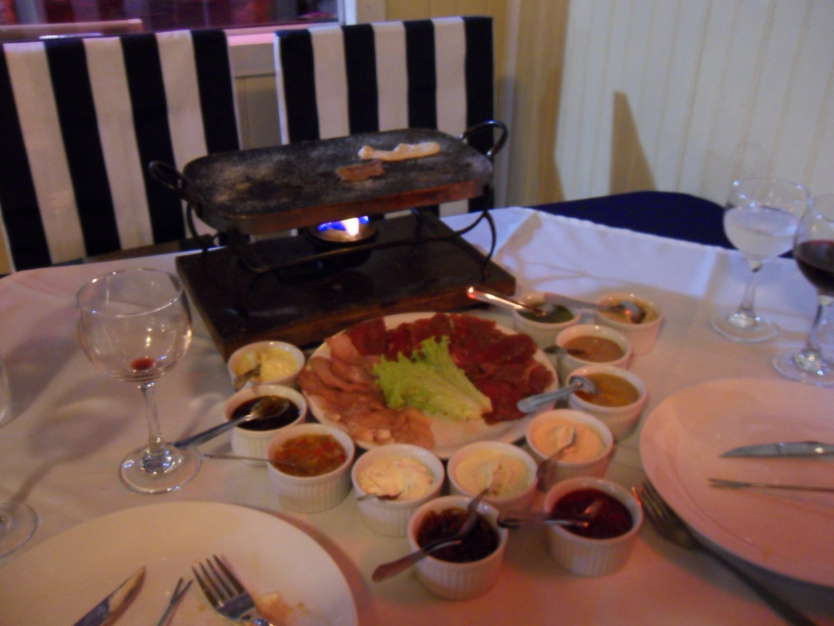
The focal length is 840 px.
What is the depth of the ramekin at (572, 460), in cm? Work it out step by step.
Edges: (533, 453), (612, 434)
Real size across the line of sight ≈ 6.7 cm
Size in pixels = sqrt((612 - 533)^2 + (453 - 434)^2) = 81 px
Distance from the camera = focal length * real size / size in pixels = 840 * 6.7 / 81 = 69.5 cm
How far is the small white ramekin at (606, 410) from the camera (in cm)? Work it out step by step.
Edges: (571, 372), (638, 419)
Real size across the line of sight ≈ 7.4 cm
Size in pixels = sqrt((638 - 571)^2 + (419 - 372)^2) = 82 px
Distance from the camera = focal length * real size / size in pixels = 840 * 7.4 / 82 = 75.8 cm
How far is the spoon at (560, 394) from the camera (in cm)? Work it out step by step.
Edges: (517, 405), (592, 382)
Real size across the line of sight ≈ 6.9 cm
Size in pixels = sqrt((592 - 517)^2 + (405 - 382)^2) = 78 px
Distance from the camera = focal length * real size / size in pixels = 840 * 6.9 / 78 = 74.3 cm
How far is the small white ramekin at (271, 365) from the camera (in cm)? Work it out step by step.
Edges: (227, 367), (304, 362)
Real size across the line of sight ≈ 7.2 cm
Size in pixels = sqrt((304 - 227)^2 + (367 - 362)^2) = 77 px
Distance from the camera = focal length * real size / size in pixels = 840 * 7.2 / 77 = 78.5 cm
